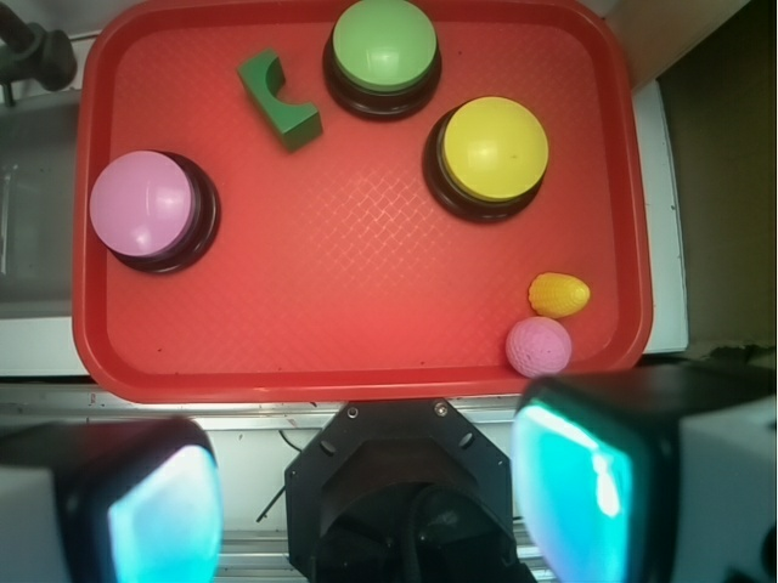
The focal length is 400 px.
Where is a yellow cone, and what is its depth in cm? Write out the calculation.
Location: (559, 295)
Edges: (529, 289), (587, 303)
Span in the image = √((587 - 529)² + (303 - 289)²) = 60 px
Real span ≈ 3.9 cm
Distance from the camera = focal length · real span / span in the image = 400 · 3.9 / 60 = 26.0 cm
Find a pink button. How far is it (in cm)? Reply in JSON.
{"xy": [141, 204], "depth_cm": 25.0}
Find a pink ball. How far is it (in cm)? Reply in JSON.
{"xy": [537, 346], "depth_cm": 24.9}
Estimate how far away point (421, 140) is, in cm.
29.3
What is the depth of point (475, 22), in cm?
29.9
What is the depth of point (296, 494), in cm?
26.2
